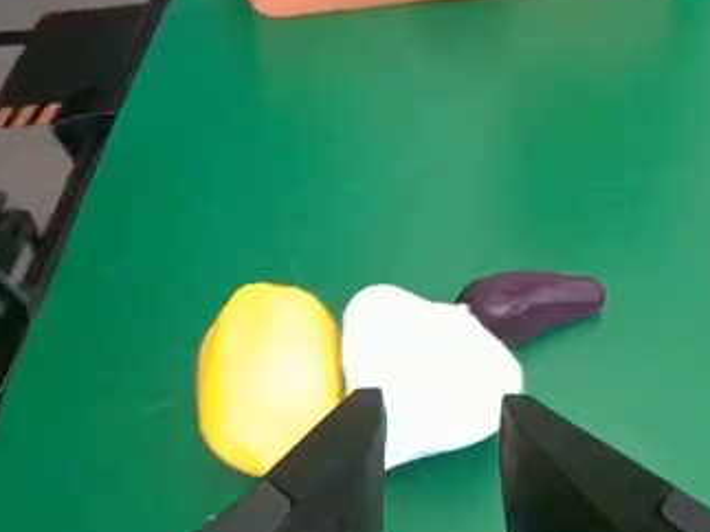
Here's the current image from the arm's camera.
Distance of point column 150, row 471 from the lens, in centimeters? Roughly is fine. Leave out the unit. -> 25
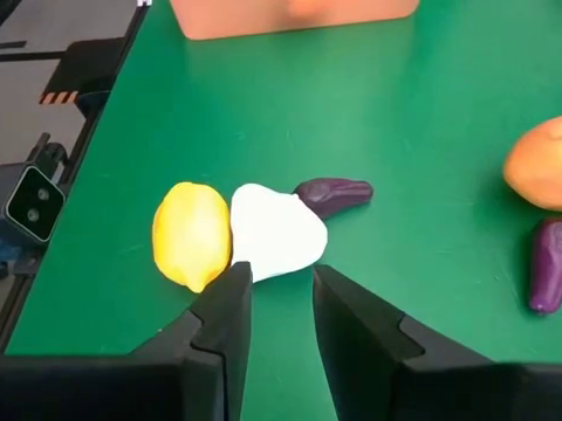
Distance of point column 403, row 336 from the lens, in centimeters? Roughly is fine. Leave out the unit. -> 7
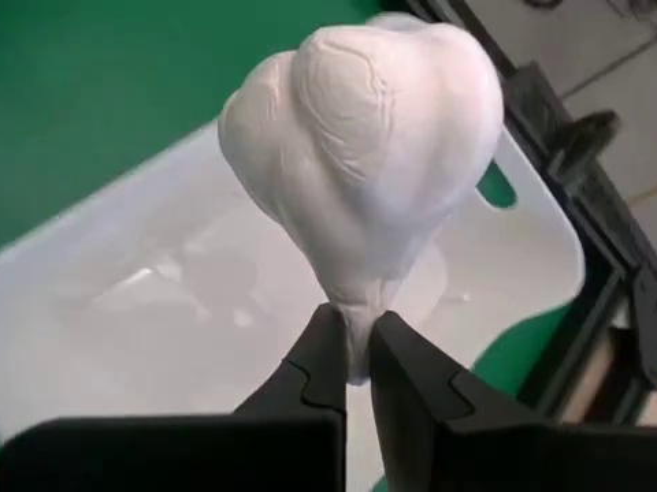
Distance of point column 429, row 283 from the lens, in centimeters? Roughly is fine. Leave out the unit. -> 25
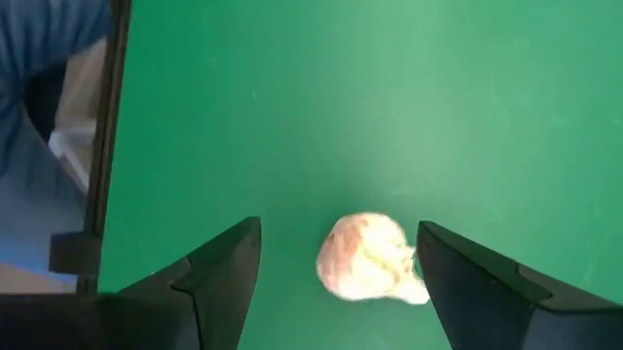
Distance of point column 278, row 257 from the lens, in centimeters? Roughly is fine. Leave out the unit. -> 19
